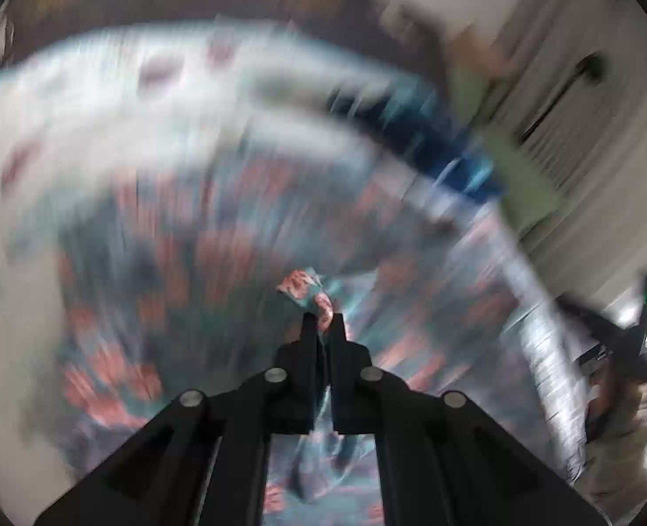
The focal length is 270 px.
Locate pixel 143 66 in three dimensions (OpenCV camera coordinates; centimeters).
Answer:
(-38.8, -42.0, 36.9)

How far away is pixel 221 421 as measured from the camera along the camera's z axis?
0.066 meters

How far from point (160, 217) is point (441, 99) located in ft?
3.700

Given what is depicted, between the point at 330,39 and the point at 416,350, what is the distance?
90.9 centimetres

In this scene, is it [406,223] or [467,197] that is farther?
[467,197]

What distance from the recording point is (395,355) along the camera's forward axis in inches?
7.18

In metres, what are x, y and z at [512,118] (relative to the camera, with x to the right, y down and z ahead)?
(1.028, -0.769, 1.045)

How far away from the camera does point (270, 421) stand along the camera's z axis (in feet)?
0.224

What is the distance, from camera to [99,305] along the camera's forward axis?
0.391 ft

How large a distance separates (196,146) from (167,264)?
0.519 ft

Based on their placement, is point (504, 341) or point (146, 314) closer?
point (146, 314)

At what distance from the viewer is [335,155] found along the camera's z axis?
0.324m

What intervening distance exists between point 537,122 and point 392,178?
129.9 centimetres

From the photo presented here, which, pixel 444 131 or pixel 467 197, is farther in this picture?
pixel 467 197

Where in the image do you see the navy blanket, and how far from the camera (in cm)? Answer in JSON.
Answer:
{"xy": [448, 170], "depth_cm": 34.7}

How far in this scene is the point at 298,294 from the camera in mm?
145

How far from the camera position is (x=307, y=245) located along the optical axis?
0.706ft

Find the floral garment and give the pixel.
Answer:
[304, 287]

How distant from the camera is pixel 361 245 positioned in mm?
242
